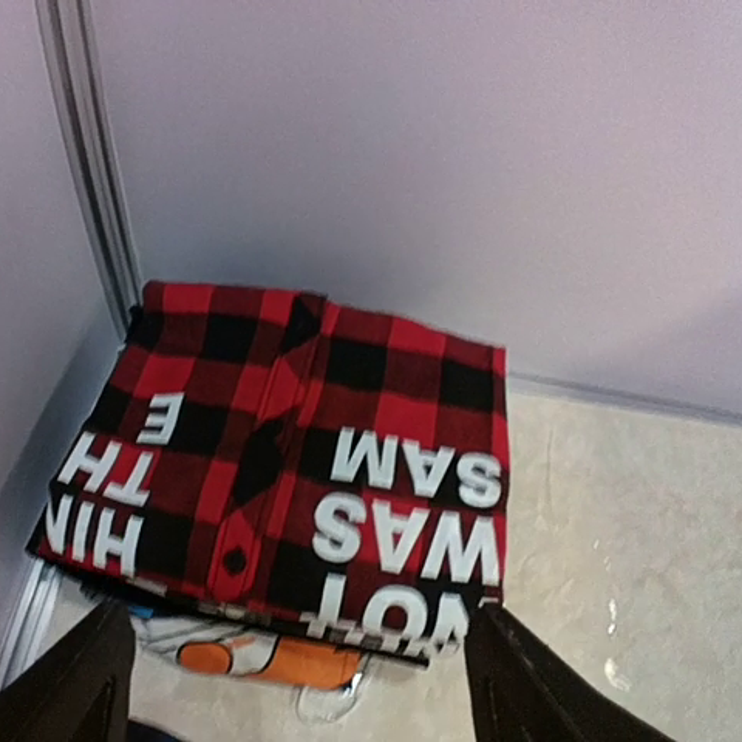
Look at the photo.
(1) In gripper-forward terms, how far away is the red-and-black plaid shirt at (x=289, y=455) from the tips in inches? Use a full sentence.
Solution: The gripper's remaining advance to be level with the red-and-black plaid shirt is 7.5 in.
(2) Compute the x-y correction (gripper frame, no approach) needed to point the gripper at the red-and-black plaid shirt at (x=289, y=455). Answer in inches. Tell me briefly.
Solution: Shift 0.2 in left and 3.5 in down.
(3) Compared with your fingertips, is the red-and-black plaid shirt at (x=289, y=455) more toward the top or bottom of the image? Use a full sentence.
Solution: The red-and-black plaid shirt at (x=289, y=455) is nearer the top of the image than the fingertips.
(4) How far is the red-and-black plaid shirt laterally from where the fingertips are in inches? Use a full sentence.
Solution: The off-center distance of the red-and-black plaid shirt from the gripper centerline is 0.2 in left.
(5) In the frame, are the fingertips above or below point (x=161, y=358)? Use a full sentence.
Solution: In the frame, the fingertips are below point (x=161, y=358).
